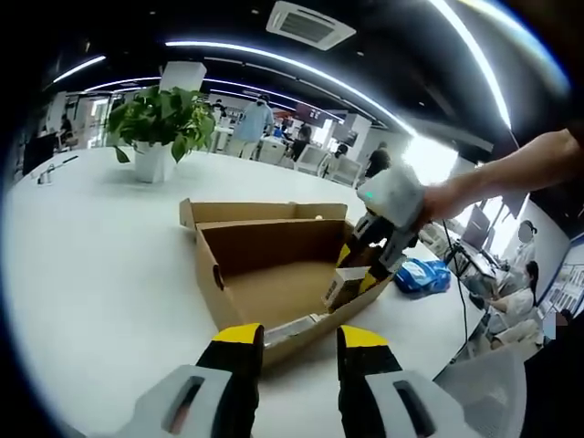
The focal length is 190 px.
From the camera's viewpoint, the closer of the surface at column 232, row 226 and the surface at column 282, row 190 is the surface at column 232, row 226.
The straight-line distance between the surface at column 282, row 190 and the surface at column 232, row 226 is 50.3 cm.
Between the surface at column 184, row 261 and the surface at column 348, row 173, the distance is 326.5 cm.
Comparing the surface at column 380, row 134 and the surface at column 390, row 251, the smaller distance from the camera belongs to the surface at column 390, row 251.
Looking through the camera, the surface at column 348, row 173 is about 314.9 cm away.
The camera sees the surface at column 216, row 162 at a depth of 76.5 cm.
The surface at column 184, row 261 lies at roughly 26.3 cm from the camera.
